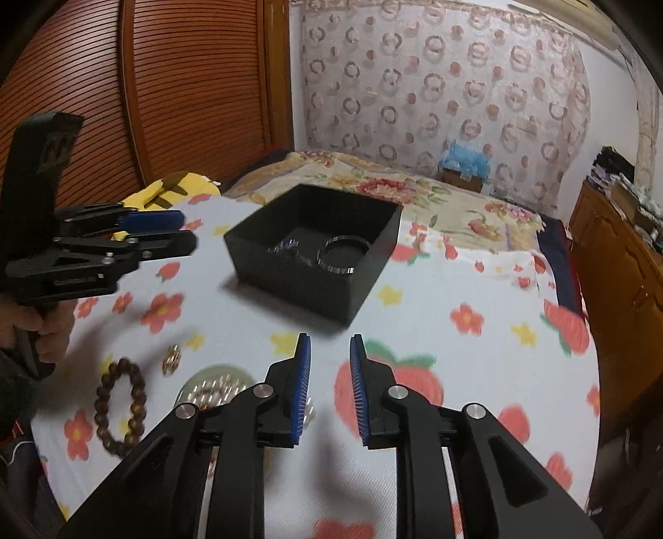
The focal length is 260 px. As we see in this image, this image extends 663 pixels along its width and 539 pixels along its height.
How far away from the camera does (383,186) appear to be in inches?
43.51

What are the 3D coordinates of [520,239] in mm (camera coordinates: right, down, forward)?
(771, -165, 816)

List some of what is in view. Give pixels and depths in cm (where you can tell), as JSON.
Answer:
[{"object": "box", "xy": [298, 285], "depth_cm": 20.5}, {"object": "brown bead bracelet", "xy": [120, 406]}]

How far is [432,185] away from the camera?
1113 millimetres

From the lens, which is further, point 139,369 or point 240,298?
point 240,298

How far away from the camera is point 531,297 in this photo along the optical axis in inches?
8.70

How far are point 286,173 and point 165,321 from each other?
1.036m

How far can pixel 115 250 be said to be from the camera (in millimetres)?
108

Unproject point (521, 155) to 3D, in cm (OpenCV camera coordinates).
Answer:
(138.3, -89.8, 129.7)

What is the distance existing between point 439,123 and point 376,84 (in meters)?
0.567

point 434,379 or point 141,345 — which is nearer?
point 434,379

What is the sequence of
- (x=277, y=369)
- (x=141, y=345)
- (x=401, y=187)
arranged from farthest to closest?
(x=401, y=187) → (x=141, y=345) → (x=277, y=369)

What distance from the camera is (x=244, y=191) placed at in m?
0.948

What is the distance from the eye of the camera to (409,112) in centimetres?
156.1

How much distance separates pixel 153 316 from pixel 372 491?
25.2 cm

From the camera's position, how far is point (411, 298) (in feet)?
0.755

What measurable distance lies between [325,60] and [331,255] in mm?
2163

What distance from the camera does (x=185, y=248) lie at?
0.510 feet
